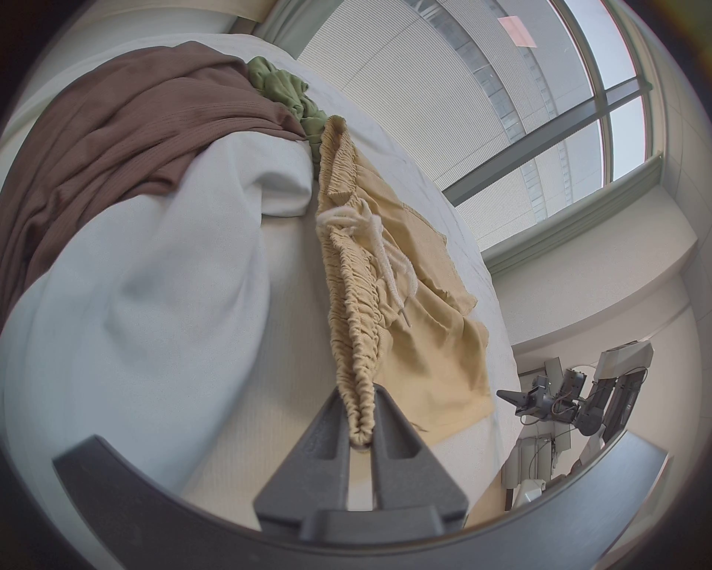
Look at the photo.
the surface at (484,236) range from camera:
1577mm
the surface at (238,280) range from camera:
109mm
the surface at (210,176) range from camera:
85mm
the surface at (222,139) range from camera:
94mm
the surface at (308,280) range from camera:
176mm
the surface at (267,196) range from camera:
143mm
